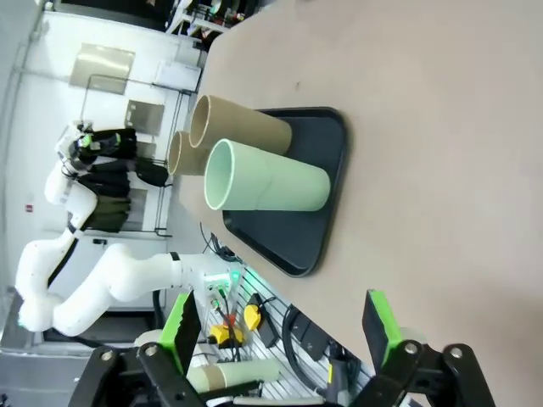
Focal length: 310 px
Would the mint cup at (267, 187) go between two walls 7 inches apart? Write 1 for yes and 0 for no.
1

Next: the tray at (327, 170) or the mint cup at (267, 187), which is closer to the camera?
Going with the mint cup.

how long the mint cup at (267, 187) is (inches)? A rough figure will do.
It's 7 inches long.

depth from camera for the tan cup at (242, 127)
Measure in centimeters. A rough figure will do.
That's 46 centimeters.

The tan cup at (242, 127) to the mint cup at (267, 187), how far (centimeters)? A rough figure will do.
I get 14 centimeters.

